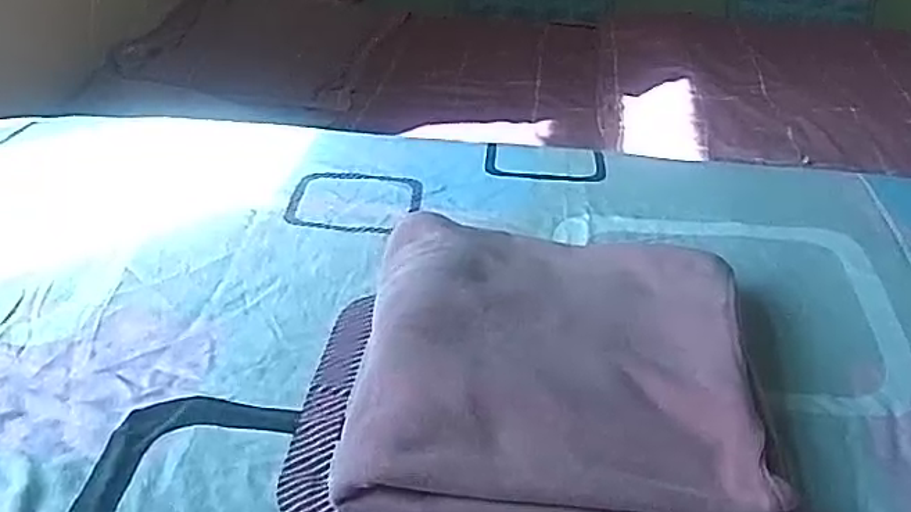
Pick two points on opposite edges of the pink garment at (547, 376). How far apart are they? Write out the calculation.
Physical span ~ 22.0 cm
Endpoints: (363, 362), (753, 392)
Span in the image = sqrt((753 - 363)**2 + (392 - 362)**2) = 391 px
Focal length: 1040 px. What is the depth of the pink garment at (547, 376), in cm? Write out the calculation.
Depth = focal length * physical span / span in the image = 1040 * 22.0 / 391 = 58.5 cm
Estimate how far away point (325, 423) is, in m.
0.598
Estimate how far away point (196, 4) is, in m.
2.180
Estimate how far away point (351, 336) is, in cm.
68.2
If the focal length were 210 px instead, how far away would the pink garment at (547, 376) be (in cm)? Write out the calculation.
Depth = focal length * physical span / span in the image = 210 * 22.0 / 391 = 11.8 cm
